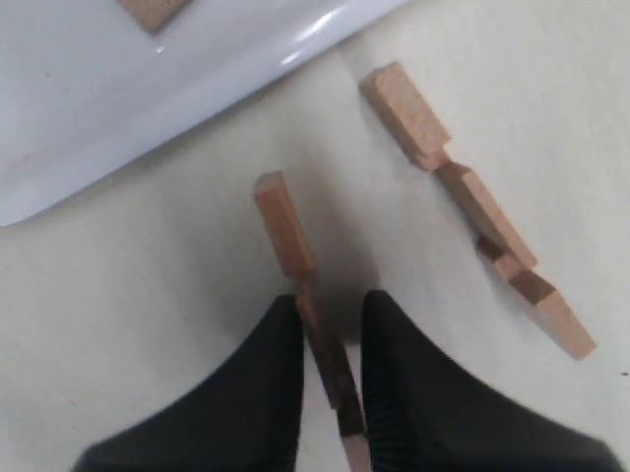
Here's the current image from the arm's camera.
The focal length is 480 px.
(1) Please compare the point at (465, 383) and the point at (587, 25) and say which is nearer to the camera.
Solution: The point at (465, 383)
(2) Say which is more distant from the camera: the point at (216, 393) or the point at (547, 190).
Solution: The point at (547, 190)
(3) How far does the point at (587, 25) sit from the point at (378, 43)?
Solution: Approx. 1.9 inches
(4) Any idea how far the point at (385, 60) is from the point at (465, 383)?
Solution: Approx. 2.8 inches
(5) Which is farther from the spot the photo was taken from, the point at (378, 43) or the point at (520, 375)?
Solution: The point at (520, 375)
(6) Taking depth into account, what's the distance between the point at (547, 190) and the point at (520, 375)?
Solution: Approx. 2.0 inches
